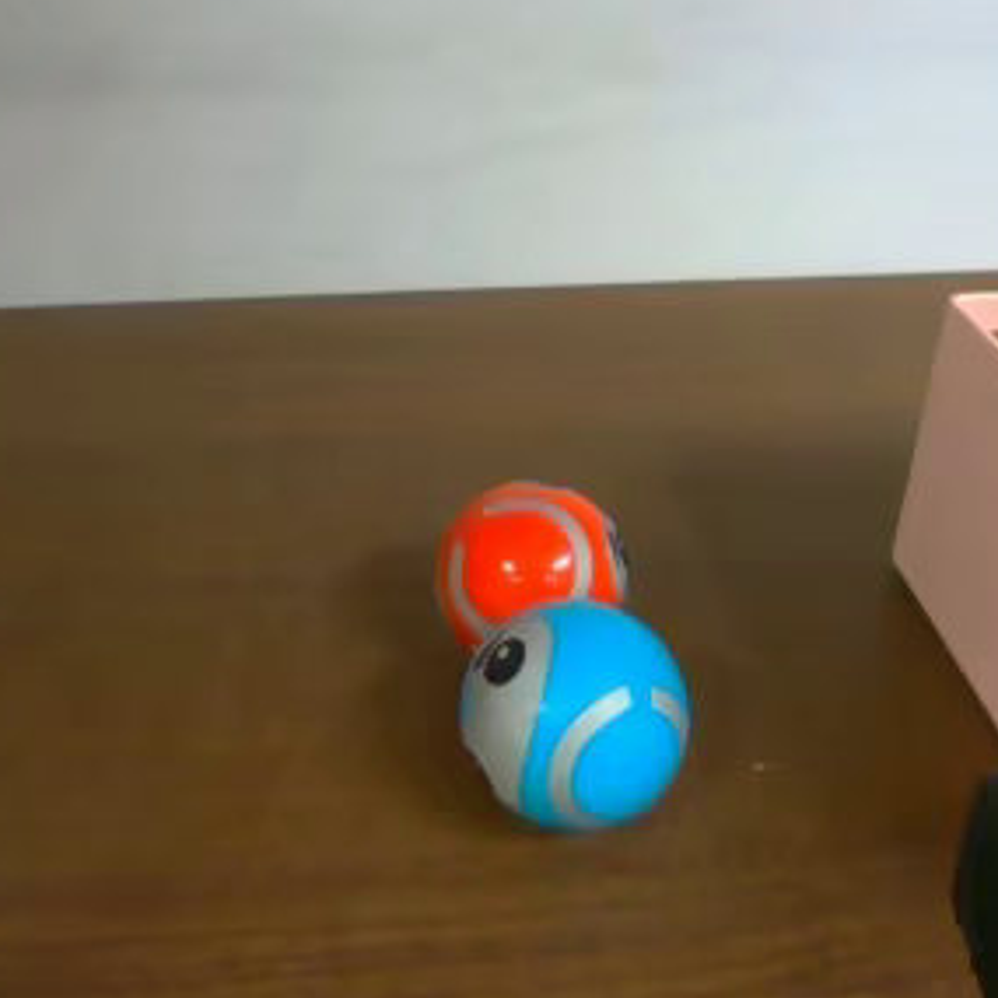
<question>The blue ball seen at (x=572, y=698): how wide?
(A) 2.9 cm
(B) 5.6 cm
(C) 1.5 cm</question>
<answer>B</answer>
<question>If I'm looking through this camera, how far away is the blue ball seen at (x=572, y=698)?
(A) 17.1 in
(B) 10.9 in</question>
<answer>B</answer>
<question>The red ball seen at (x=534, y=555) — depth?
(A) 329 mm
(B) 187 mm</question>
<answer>A</answer>
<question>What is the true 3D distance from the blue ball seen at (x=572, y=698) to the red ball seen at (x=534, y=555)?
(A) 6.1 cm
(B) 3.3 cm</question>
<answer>A</answer>
